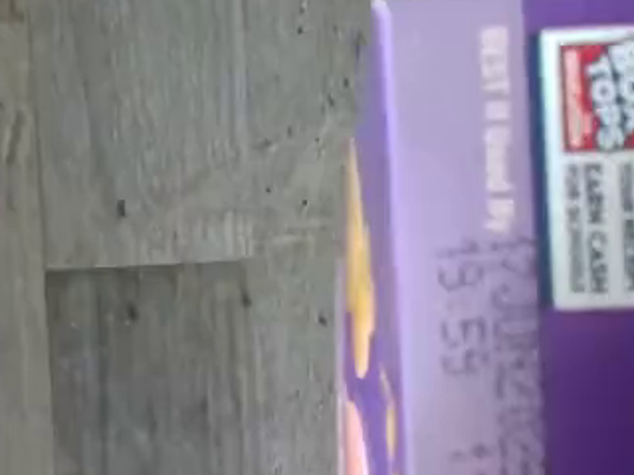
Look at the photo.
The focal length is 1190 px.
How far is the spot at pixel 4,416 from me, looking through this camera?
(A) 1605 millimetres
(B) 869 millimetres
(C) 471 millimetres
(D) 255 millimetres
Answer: (C) 471 millimetres
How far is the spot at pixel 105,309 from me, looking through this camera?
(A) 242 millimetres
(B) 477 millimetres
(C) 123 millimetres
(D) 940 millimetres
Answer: (B) 477 millimetres
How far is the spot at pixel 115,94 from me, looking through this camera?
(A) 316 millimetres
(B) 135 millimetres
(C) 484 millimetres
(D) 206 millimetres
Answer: (C) 484 millimetres
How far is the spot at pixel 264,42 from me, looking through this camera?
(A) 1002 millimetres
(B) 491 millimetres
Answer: (B) 491 millimetres
